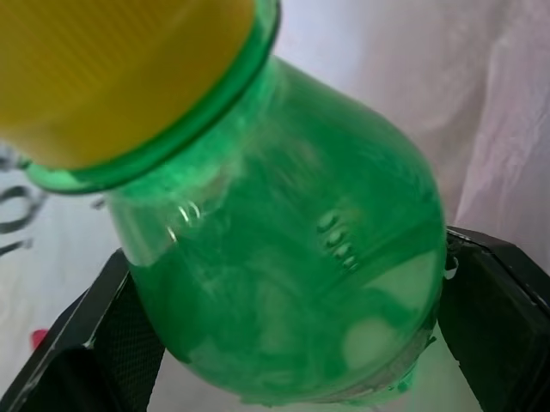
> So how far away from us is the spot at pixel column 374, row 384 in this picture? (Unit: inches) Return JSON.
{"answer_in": 3}
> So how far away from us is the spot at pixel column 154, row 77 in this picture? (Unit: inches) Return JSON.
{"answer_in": 2}
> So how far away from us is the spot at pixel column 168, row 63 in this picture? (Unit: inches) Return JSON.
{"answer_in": 2}
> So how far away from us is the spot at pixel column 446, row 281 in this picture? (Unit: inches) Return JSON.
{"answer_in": 3}
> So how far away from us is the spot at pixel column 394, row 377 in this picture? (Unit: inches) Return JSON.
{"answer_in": 3}
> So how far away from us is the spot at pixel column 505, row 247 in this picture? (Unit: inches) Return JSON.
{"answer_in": 3}
